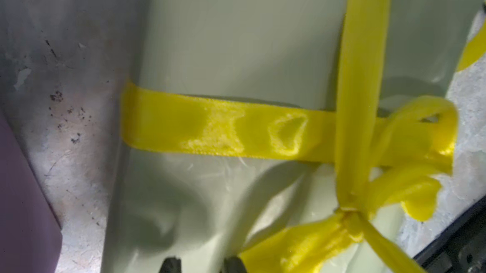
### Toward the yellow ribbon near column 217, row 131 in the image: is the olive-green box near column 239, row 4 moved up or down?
Down

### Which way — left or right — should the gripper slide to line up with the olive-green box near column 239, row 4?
Right

